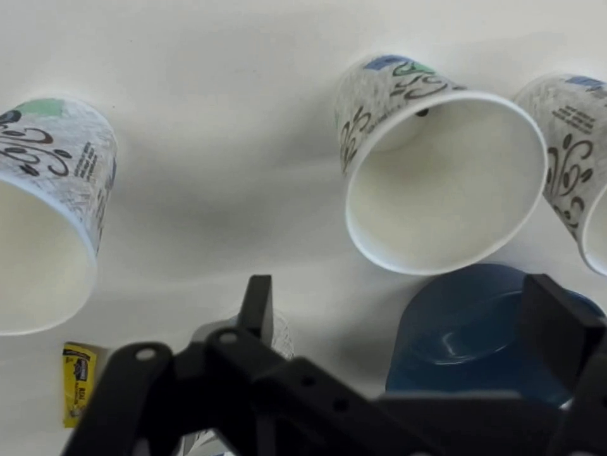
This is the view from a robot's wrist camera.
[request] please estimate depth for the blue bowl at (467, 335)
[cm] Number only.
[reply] 42.4
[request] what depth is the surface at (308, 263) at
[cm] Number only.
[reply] 35.9
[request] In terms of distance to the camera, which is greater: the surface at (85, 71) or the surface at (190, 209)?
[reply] surface at (190, 209)
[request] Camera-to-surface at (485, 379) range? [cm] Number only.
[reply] 42.6
